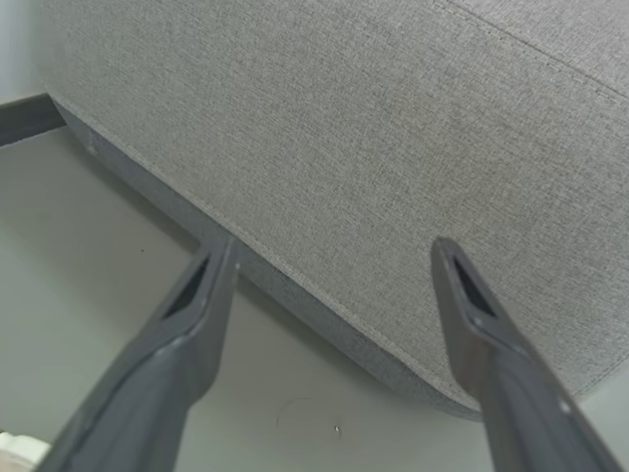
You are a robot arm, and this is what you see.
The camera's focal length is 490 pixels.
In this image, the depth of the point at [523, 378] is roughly 0.09 metres.
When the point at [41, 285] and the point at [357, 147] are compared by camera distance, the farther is the point at [41, 285].
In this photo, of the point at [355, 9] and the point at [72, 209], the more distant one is the point at [72, 209].
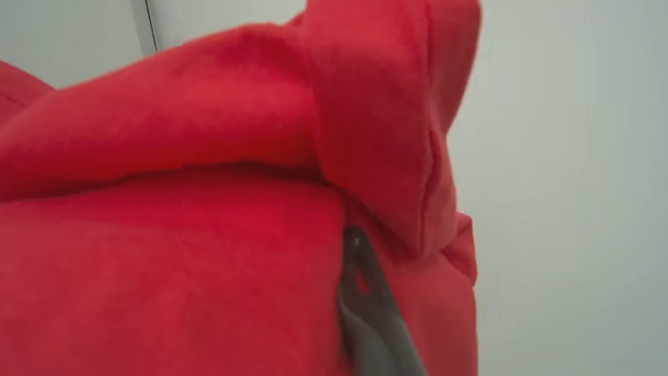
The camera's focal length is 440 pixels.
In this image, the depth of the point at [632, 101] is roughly 0.40 metres.
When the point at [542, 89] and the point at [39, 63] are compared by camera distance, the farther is the point at [39, 63].
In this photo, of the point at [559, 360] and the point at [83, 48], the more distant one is the point at [83, 48].
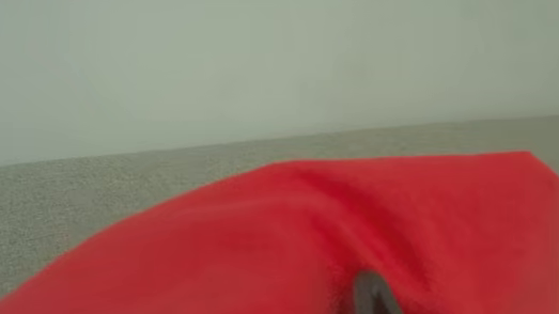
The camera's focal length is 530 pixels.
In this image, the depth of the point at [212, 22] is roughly 0.37 metres.
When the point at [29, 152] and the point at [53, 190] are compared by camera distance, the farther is the point at [29, 152].
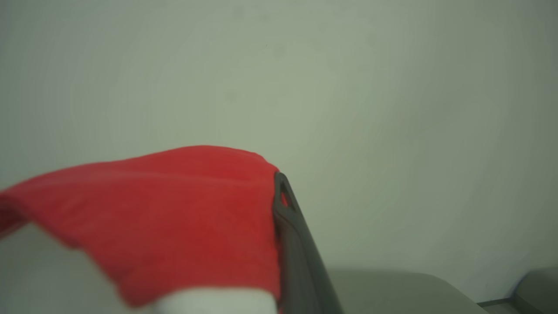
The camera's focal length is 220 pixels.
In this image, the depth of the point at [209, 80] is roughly 0.40 metres.
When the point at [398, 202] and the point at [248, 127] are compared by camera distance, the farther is the point at [398, 202].
